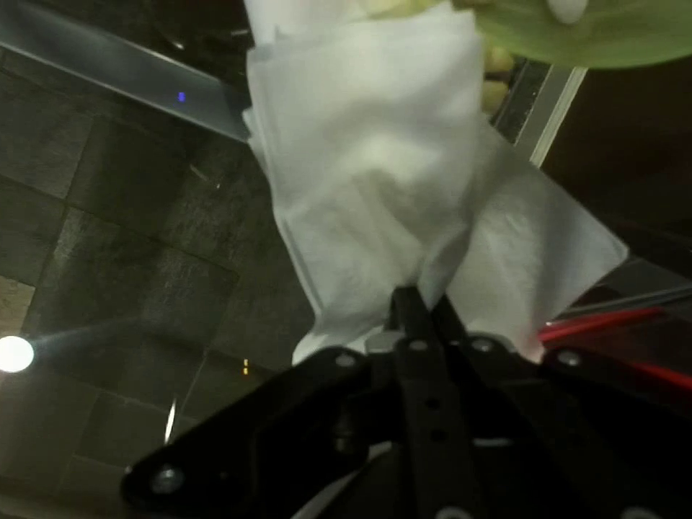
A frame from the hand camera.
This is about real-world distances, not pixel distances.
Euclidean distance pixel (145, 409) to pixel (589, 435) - 102 cm
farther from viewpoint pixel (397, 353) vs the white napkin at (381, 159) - the white napkin at (381, 159)
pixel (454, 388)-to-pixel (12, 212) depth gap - 75 cm
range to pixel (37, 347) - 92 cm
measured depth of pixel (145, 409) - 99 cm
